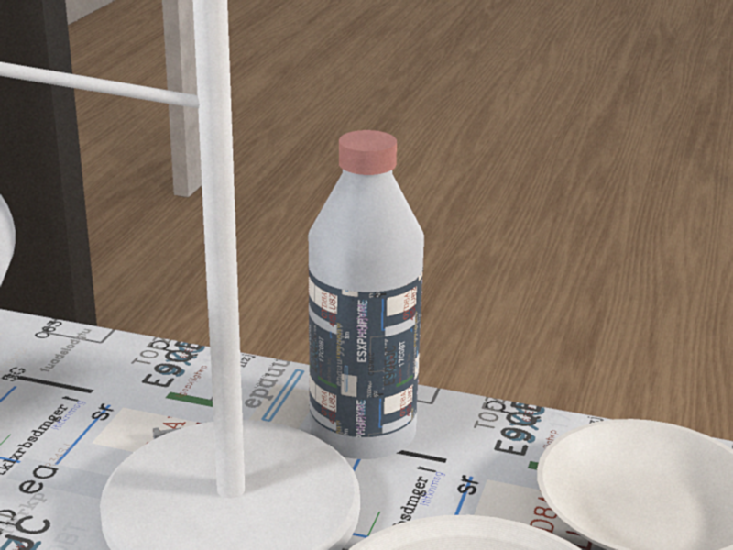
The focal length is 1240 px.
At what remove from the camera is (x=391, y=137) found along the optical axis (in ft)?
2.121

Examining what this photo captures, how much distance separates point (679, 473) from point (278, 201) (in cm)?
185.5

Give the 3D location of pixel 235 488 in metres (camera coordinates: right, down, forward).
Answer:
(-0.068, 0.110, 0.641)

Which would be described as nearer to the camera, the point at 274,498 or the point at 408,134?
the point at 274,498

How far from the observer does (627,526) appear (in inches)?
25.31

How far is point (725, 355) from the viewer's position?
77.99 inches

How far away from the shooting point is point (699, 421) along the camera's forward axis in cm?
181.3

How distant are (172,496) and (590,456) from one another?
229 millimetres

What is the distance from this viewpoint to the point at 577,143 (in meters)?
2.794

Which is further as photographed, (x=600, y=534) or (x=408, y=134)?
(x=408, y=134)

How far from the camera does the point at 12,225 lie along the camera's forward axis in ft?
1.960

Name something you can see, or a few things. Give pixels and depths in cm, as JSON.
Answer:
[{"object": "bowl", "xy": [640, 486], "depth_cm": 67.3}]

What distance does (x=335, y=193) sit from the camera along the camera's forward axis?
2.132ft

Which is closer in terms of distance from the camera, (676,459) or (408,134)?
(676,459)

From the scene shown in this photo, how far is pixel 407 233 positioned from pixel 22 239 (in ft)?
4.157

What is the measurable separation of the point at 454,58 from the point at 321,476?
2.777 m

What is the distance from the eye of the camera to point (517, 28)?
359.4 cm

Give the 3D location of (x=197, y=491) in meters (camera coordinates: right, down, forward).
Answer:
(-0.088, 0.113, 0.647)
